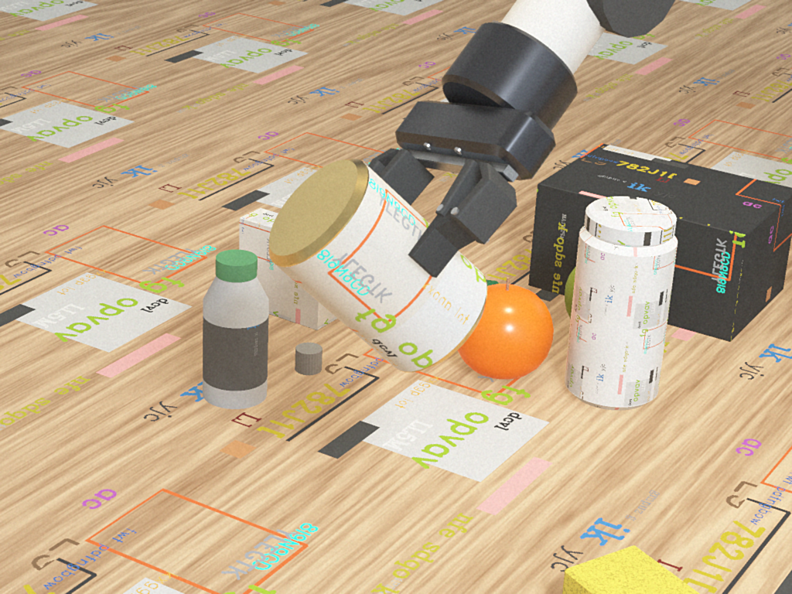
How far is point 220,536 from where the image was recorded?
110.6cm

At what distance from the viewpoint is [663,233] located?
1235 mm

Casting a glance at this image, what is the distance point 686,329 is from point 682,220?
0.310 ft

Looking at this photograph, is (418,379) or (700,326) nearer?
(418,379)

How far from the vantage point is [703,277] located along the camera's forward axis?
4.591 ft

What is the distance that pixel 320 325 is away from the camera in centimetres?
138.9

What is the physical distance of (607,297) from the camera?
1248 mm

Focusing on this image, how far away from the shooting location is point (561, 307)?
145.3cm

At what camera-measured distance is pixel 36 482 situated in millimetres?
1155

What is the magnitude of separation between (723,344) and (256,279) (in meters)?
0.40

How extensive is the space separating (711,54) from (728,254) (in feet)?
2.76

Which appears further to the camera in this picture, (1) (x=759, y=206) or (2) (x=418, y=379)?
(1) (x=759, y=206)

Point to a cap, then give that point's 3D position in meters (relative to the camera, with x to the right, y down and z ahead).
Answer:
(308,358), at (-0.066, 0.047, 1.310)

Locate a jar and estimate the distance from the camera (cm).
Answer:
[620, 302], 124.7 cm

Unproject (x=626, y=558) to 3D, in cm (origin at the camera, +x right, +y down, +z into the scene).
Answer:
(13.9, 15.7, 103.8)

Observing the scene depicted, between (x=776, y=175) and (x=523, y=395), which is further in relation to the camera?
(x=776, y=175)

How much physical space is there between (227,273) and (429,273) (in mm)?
319

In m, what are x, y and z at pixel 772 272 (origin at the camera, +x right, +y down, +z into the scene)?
(0.319, -0.021, 1.463)

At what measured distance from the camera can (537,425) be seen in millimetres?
1262
